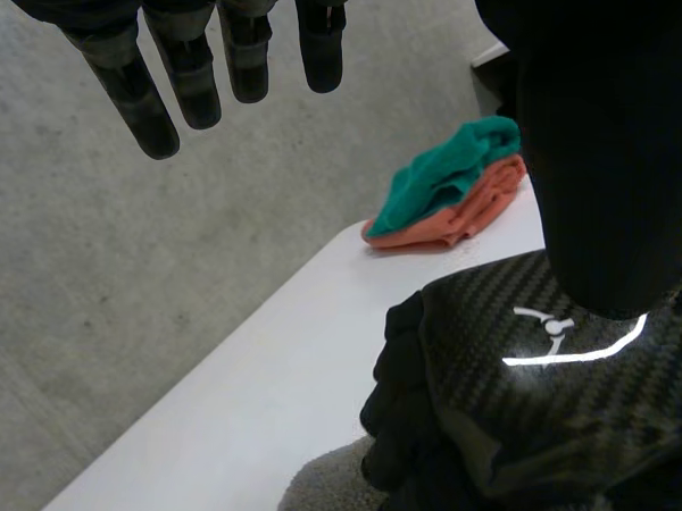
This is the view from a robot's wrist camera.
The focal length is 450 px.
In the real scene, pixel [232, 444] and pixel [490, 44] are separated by 185.6 centimeters, point to point.
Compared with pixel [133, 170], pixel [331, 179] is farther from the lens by 32.2 centimeters.
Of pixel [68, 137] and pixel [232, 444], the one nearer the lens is pixel [232, 444].
